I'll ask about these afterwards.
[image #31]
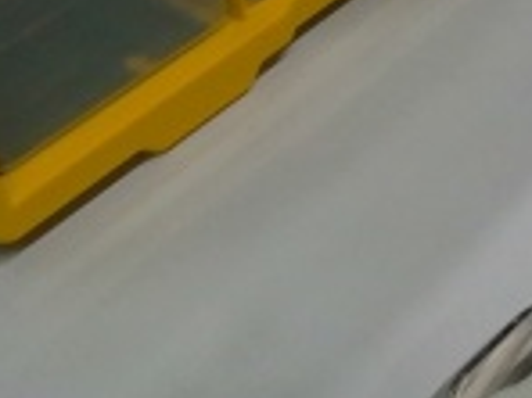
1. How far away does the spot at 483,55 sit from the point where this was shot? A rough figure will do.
Approximately 33 cm
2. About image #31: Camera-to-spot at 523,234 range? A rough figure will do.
Approximately 26 cm
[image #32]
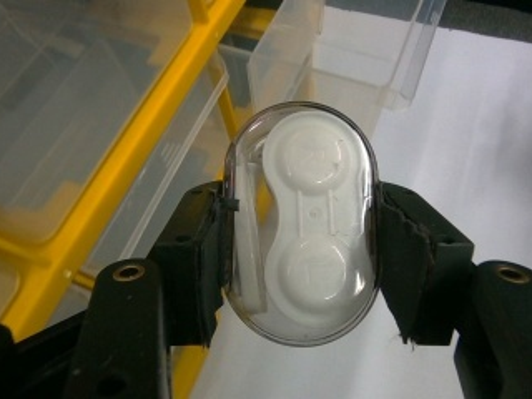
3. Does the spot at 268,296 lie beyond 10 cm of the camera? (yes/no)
No
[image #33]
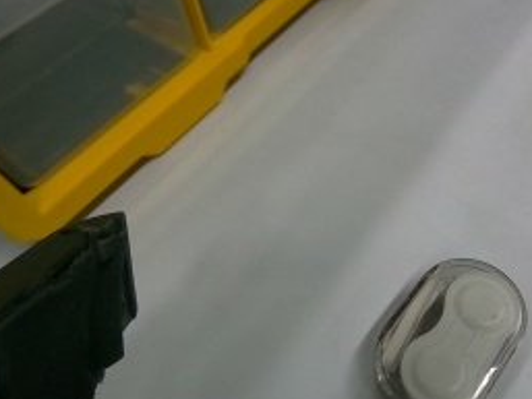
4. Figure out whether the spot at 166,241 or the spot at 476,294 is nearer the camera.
The spot at 476,294
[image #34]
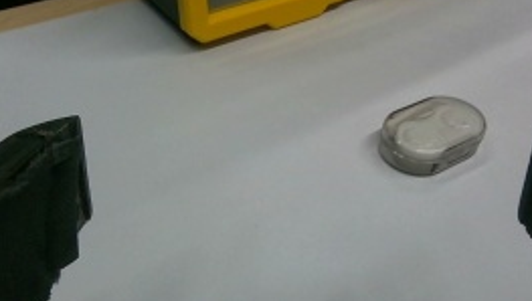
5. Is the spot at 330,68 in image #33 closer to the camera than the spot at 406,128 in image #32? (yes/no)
Yes
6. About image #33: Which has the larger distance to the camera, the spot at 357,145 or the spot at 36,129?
The spot at 357,145
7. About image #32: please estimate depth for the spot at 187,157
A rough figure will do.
Approximately 19 cm
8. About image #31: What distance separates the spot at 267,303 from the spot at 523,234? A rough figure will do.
Approximately 9 cm
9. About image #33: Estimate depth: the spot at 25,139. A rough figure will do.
Approximately 20 cm
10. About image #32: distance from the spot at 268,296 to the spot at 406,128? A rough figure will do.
Approximately 35 cm
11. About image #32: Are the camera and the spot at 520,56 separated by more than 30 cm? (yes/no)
Yes
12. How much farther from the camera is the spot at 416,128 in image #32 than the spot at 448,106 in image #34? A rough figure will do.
12 cm
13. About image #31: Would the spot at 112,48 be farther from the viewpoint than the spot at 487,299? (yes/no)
Yes
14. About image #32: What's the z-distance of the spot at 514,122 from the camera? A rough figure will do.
Approximately 38 cm
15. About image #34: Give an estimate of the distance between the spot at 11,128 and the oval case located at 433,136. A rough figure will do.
Approximately 26 cm
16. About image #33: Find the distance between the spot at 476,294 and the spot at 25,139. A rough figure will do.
Approximately 19 cm
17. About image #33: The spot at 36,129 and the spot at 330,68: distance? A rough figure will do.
Approximately 16 cm
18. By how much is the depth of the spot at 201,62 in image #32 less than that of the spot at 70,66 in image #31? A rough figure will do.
10 cm
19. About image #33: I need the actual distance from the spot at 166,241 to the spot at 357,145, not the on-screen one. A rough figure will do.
Approximately 11 cm
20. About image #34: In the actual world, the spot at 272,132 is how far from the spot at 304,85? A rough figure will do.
Approximately 6 cm
